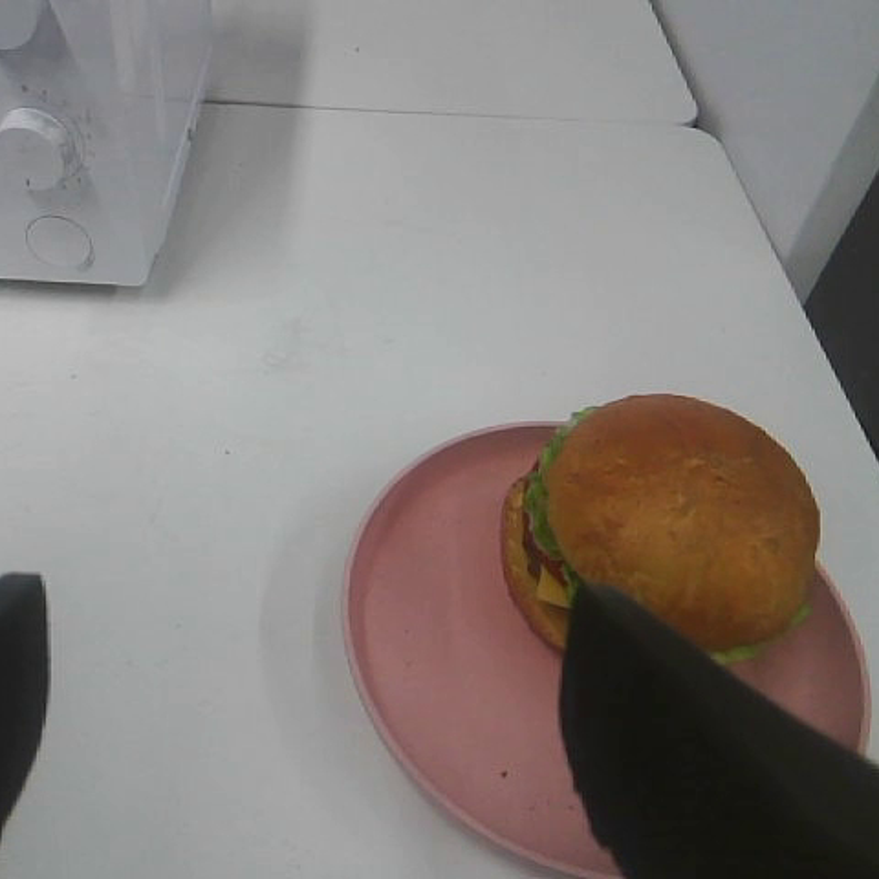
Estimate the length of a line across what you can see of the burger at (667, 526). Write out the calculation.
Physical size ≈ 12.6 cm
Opposite edges: (504, 512), (819, 540)
Size in pixels = √((819 - 504)² + (540 - 512)²) = 316 px
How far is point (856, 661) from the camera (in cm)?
36.0
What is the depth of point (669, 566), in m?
0.32
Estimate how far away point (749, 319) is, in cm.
53.9
